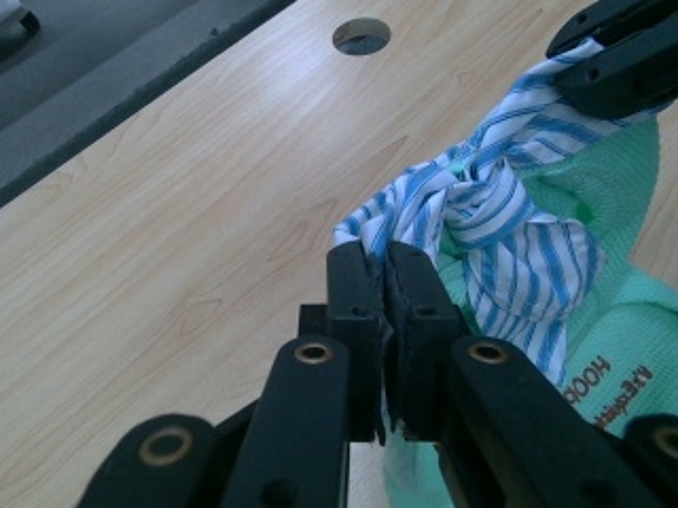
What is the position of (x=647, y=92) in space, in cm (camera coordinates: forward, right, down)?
(12.0, 8.0, -4.2)

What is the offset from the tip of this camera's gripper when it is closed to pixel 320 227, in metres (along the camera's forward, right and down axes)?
(0.181, -0.019, -0.023)

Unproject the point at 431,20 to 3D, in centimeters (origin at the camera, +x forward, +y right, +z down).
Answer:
(38.1, 7.6, -19.4)

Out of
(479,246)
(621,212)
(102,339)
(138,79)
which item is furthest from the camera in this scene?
(138,79)

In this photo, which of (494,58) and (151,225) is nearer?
(151,225)

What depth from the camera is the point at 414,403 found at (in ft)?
0.239

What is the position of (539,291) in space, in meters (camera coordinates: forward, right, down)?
(0.124, 0.053, 0.010)

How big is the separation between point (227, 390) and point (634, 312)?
219mm

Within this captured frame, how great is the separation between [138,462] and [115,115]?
4.176ft

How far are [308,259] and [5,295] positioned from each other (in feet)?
0.659

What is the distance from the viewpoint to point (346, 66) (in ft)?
1.194

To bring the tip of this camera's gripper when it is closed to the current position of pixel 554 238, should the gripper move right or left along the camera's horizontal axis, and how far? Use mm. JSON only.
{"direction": "right", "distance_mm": 49}

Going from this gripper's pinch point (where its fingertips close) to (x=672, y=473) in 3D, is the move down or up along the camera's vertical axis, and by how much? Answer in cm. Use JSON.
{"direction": "down", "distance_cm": 1.7}

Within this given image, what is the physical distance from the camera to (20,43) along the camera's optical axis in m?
1.330

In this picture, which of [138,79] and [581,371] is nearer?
[581,371]

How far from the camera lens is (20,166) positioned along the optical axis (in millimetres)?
1092

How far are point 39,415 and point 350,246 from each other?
25.2 cm

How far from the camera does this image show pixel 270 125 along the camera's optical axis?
1.118 feet

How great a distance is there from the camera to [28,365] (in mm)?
267

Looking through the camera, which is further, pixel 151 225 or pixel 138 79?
pixel 138 79

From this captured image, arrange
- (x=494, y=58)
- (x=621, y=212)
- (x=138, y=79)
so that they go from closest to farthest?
(x=621, y=212), (x=494, y=58), (x=138, y=79)

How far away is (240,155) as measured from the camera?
1.082 ft

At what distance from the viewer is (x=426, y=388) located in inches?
2.85

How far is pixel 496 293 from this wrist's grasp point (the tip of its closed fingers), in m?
0.038

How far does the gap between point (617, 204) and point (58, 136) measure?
1.289 metres

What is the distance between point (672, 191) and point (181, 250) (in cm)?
30.8

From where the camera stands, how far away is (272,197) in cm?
30.9
